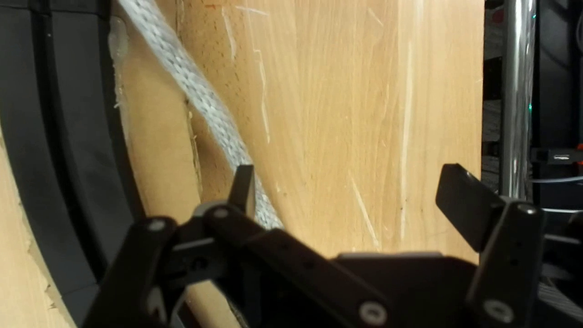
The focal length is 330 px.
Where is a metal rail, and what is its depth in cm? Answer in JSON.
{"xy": [517, 100], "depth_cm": 32.4}
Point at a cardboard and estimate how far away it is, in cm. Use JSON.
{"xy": [160, 141], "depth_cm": 23.7}
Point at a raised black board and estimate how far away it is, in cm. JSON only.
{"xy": [82, 136], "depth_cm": 21.4}
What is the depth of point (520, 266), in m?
0.08
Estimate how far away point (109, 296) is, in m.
0.08
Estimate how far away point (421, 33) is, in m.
0.29
